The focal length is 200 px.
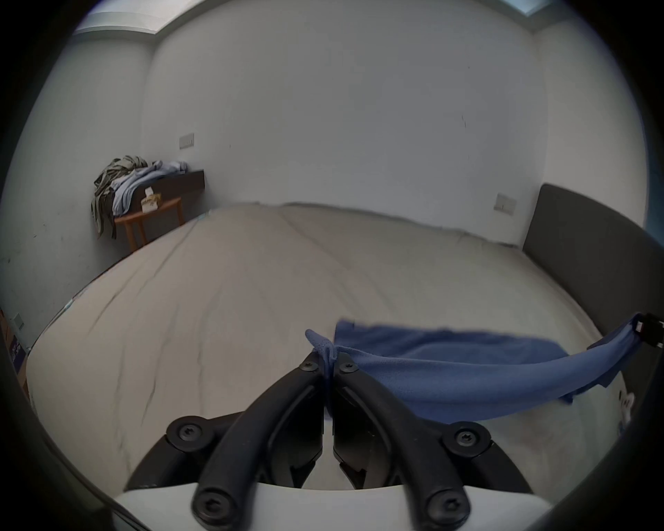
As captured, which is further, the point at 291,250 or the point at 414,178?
the point at 414,178

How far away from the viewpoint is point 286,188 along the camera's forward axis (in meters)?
1.093

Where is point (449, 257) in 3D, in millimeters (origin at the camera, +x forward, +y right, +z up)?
(677, 453, 36)

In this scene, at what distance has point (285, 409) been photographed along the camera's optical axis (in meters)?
0.058

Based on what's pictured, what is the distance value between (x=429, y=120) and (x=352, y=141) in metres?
0.435

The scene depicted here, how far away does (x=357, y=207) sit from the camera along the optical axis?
1.081 m

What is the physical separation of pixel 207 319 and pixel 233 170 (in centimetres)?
111.2

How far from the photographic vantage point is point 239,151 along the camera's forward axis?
100.9cm

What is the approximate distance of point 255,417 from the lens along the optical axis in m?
0.050

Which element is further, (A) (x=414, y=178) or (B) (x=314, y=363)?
(A) (x=414, y=178)

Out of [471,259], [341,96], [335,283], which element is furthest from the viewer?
[341,96]

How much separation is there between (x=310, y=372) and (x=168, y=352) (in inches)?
13.71

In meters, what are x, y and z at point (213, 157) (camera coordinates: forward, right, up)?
(1.046, -0.809, 0.740)

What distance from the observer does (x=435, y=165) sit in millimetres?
874

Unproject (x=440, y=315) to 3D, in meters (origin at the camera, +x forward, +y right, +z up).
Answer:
(0.400, 0.248, -0.111)

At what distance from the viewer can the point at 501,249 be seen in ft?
2.821

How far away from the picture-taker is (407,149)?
2.842ft

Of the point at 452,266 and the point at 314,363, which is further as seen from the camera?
the point at 452,266

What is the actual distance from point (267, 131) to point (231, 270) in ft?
2.996

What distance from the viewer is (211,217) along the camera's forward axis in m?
0.889

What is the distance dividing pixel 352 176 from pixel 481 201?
775 mm

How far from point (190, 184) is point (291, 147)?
720mm

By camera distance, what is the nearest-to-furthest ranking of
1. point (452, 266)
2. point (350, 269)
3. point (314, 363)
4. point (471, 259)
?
1. point (314, 363)
2. point (350, 269)
3. point (452, 266)
4. point (471, 259)
